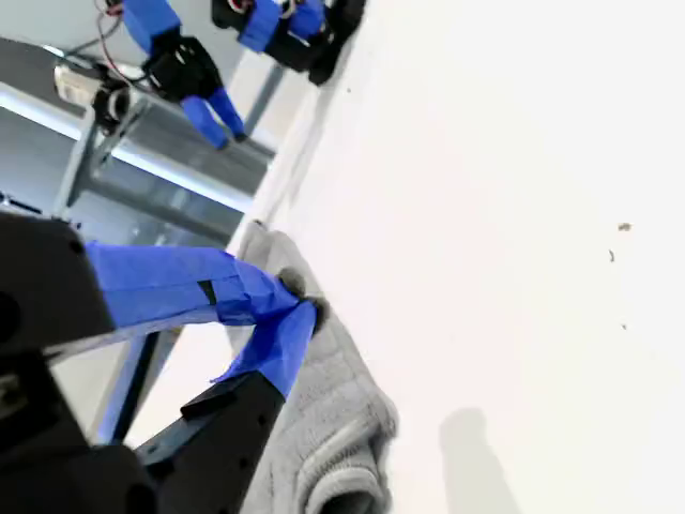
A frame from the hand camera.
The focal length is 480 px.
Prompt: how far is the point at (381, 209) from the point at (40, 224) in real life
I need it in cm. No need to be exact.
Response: 23

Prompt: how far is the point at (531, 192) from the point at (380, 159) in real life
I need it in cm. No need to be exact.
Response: 16

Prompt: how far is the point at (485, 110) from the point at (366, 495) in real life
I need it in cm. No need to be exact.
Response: 17

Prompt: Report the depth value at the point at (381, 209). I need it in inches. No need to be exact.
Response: 11

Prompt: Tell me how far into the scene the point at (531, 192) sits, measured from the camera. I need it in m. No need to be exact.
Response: 0.17

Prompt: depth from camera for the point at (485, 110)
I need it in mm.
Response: 227

